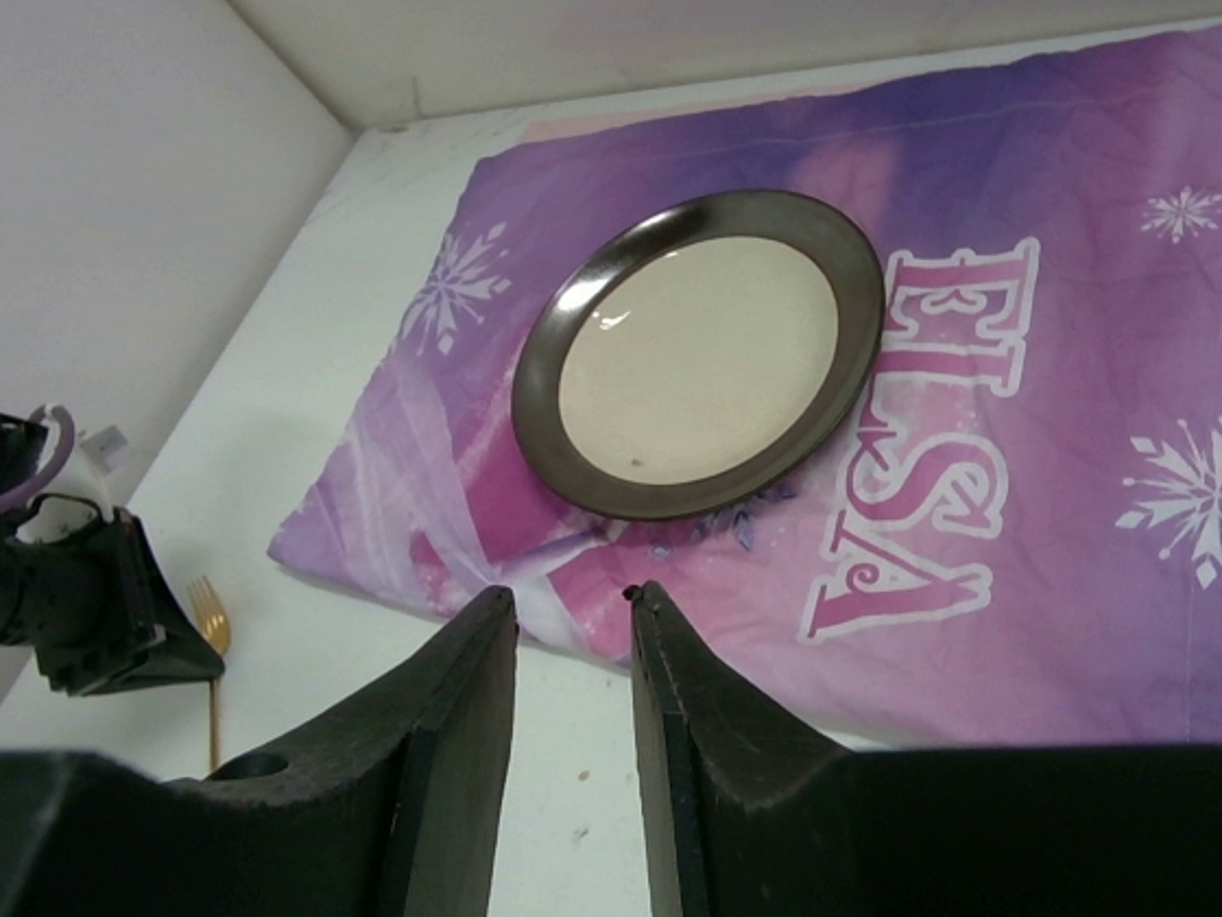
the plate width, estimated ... 21.7 centimetres
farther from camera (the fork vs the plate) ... The fork
